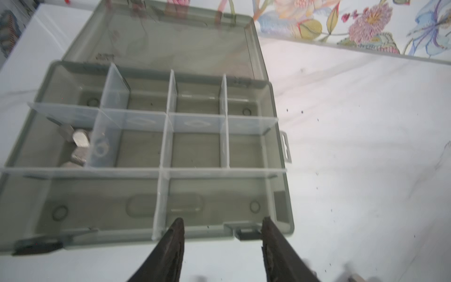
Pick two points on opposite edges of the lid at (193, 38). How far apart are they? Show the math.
Actual size ≈ 30.4 cm
Edges: (83, 27), (259, 46)
Size in pixels = √((259 − 83)² + (46 − 27)²) = 177 px
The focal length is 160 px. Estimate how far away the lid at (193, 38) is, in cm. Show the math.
Distance = focal length × actual size / size in pixels = 160 × 30.4 / 177 = 27.5 cm
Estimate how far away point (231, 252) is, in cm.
20.1
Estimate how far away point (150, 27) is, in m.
0.307
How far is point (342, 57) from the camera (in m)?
0.371
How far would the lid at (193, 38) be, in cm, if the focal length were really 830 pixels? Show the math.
Distance = focal length × actual size / size in pixels = 830 × 30.4 / 177 = 142.6 cm
